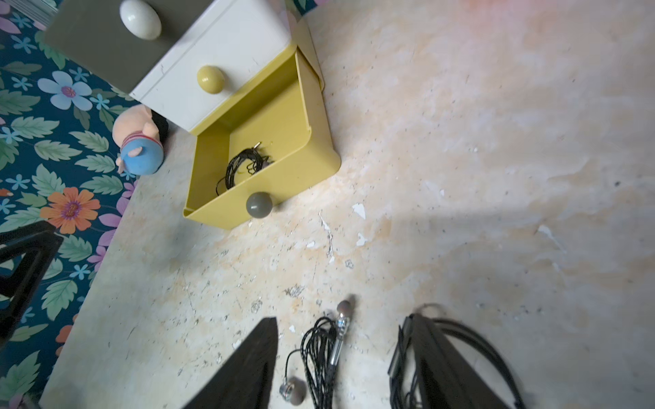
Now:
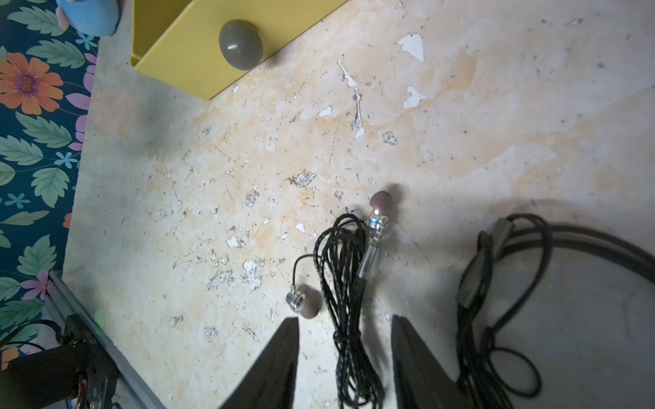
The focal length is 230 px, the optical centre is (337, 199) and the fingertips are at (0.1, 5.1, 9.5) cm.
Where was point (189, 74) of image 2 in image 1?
[220, 217]
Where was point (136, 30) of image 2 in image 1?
[190, 192]
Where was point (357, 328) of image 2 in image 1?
[330, 407]
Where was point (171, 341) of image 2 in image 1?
out of view
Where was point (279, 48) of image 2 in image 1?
[282, 201]
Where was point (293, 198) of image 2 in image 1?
[288, 305]
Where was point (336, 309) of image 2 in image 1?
[315, 391]
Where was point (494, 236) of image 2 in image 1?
[403, 330]
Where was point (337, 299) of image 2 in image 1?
[316, 383]
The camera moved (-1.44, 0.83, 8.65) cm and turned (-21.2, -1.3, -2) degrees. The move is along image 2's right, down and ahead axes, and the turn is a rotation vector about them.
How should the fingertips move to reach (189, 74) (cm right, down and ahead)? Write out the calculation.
Same point in image 1: (220, 217)
Lens distortion: small, but non-square pixels can throw off triangulation
Depth by eye ≈ 19.6 cm
Right of the camera ≈ -12.7 cm
Down from the camera ≈ -10.0 cm
From the fingertips = (right, down, depth) - fingertips = (-12.7, -10.0, 19.6) - (0.1, 5.1, 9.5) = (-12.8, -15.1, 10.1) cm
If I closed now, would that point be between the fingertips? no
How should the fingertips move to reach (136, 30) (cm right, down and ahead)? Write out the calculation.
Same point in image 1: (190, 192)
Lens distortion: small, but non-square pixels can throw off triangulation
Depth by eye ≈ 19.1 cm
Right of the camera ≈ -16.9 cm
Down from the camera ≈ -13.1 cm
From the fingertips = (right, down, depth) - fingertips = (-16.9, -13.1, 19.1) - (0.1, 5.1, 9.5) = (-17.0, -18.2, 9.6) cm
If I closed now, would that point be between the fingertips? no
